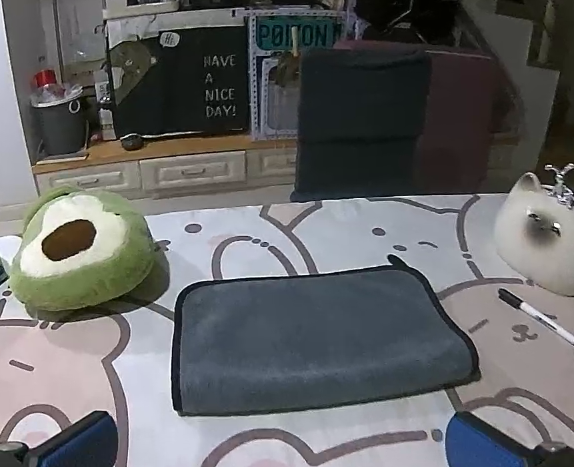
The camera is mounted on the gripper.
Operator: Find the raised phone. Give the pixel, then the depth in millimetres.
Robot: I don't see any raised phone in this image.
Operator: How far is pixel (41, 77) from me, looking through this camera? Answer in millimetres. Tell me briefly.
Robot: It's roughly 2039 mm from the lens.
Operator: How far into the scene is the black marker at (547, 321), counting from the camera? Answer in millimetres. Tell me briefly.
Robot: It's roughly 536 mm from the lens.
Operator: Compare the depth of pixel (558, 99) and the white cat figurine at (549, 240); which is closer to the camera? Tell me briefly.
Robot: Should be the white cat figurine at (549, 240).
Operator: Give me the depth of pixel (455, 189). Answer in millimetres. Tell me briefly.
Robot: 2258 mm, roughly.
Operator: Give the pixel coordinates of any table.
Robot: (317, 453)
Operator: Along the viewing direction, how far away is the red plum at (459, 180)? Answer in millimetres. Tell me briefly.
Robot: I can't answer that: there isn't a red plum in the photo.
